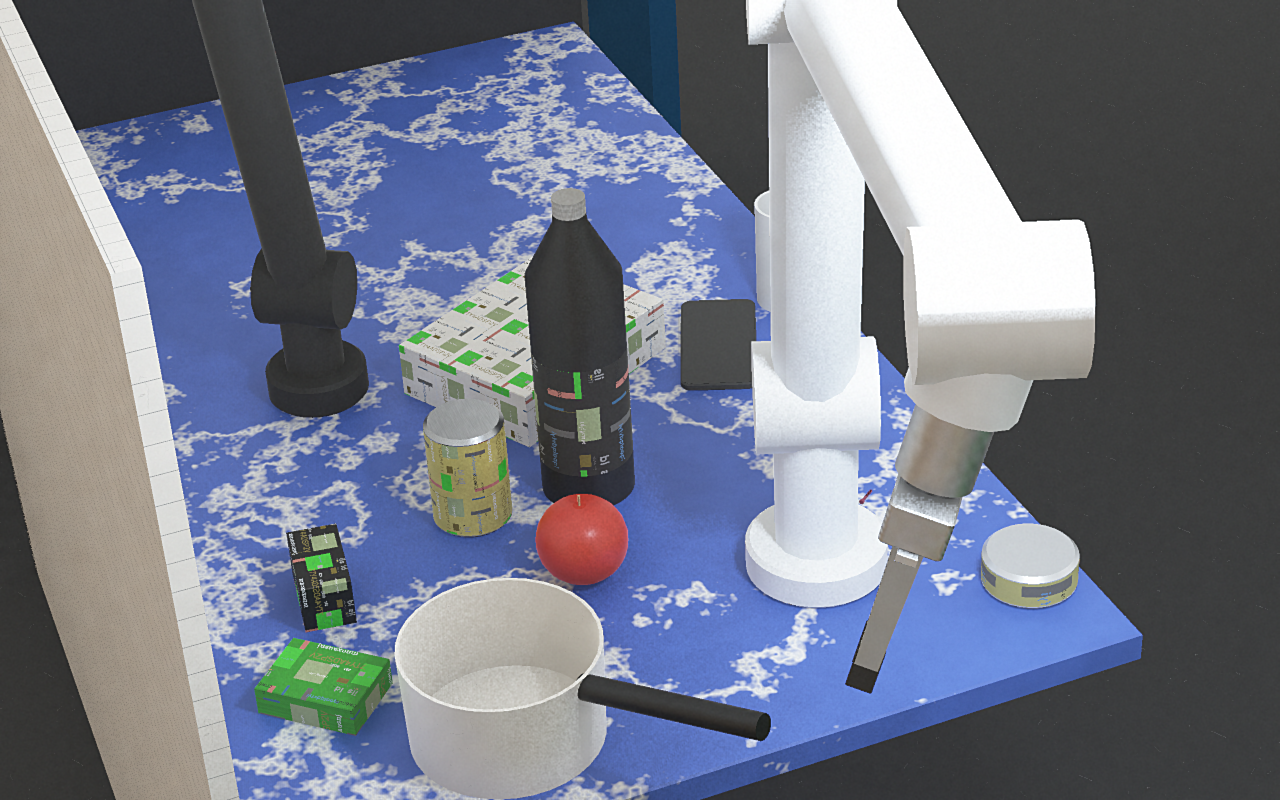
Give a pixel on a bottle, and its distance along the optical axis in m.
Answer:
[579, 358], 2.254 m

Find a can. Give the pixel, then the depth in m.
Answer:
(1030,566), 2.192 m

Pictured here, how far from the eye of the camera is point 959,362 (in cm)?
150.9

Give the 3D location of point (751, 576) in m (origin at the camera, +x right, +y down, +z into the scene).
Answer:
(0.099, 0.157, 2.242)

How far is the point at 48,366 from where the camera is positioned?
7.439 feet

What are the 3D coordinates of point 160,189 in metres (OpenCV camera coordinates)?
(-0.552, -0.243, 2.904)

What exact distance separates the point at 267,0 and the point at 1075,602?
1.35 m

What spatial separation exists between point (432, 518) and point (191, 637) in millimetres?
599

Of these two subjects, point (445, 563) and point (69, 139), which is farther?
point (445, 563)

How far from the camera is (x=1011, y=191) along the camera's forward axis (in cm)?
406.0

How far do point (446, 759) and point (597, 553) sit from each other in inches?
10.69

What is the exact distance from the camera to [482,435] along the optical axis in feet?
7.44

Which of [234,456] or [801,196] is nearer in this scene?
[801,196]

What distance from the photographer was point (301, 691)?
2110 millimetres

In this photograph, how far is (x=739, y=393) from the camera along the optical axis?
2500 millimetres

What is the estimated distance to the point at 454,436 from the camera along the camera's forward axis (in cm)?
226.7

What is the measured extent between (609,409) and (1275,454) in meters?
1.45

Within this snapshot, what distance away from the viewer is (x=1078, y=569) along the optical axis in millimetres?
2210

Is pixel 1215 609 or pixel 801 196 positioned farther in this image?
pixel 1215 609
